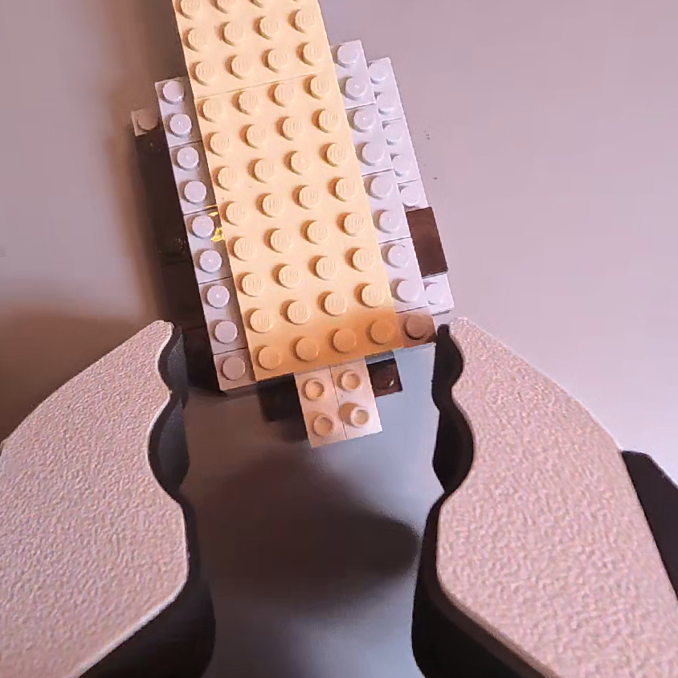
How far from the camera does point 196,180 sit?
0.480ft

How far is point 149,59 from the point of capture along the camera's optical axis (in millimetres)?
168

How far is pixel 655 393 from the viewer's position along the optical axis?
15.8 centimetres

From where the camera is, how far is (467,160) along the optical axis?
0.17 m

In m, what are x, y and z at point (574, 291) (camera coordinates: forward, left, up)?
(0.162, -0.057, 0.011)

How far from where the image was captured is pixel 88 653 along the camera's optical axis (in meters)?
0.06

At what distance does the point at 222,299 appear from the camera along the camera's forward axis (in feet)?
0.46

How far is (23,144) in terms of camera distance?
162mm

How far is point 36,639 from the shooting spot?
0.06 meters

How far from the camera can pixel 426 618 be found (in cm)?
7.3
